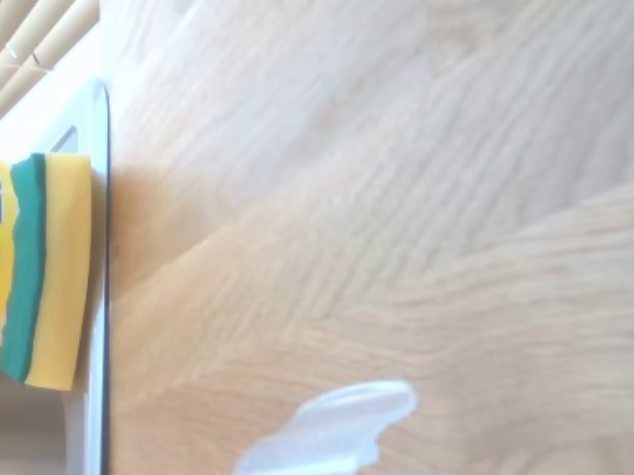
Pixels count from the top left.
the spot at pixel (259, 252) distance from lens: 34 centimeters.
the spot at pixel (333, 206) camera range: 31 centimeters.
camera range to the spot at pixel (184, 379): 38 centimeters.
